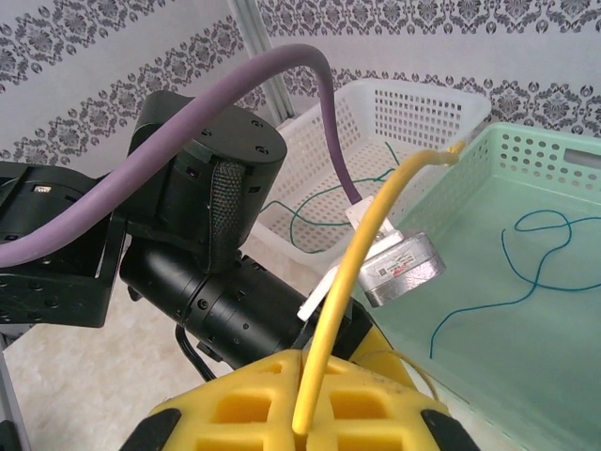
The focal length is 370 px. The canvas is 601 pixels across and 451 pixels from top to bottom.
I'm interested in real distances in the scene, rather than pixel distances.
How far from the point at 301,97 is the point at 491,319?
0.63 m

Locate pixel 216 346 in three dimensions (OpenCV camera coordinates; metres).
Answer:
(-0.046, 0.063, 0.200)

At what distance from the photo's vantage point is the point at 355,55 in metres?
0.66

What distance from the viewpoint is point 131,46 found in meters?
0.64

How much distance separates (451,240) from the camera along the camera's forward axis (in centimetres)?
47.6

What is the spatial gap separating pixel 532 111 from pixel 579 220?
6.76 inches

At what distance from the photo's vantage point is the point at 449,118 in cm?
54.4

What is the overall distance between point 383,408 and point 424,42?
0.60 metres

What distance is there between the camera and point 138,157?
0.333ft

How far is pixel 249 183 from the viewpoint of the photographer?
0.536 ft

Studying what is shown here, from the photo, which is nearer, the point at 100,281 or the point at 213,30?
the point at 100,281

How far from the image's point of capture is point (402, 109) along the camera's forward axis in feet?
1.98

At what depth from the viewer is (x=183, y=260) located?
0.20 m

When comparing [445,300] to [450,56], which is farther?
[450,56]

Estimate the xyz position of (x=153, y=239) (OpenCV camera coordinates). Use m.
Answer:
(-0.075, 0.005, 0.187)

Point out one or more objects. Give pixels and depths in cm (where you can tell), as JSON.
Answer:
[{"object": "green cable", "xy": [296, 213]}, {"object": "white basket", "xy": [423, 102], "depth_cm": 56.8}, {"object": "yellow cable", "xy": [362, 254]}]

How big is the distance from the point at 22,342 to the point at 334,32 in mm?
751
